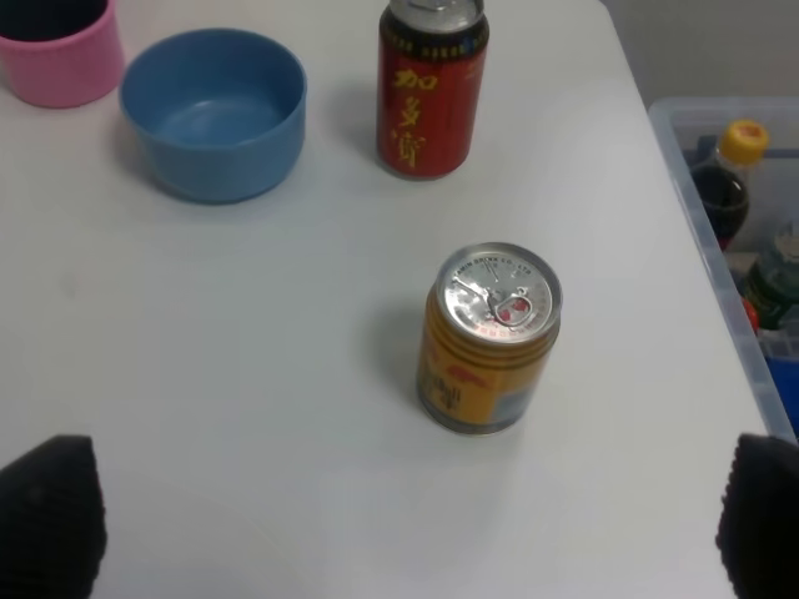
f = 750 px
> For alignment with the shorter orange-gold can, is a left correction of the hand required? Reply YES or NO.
NO
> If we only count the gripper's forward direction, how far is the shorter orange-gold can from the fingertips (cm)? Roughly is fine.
20
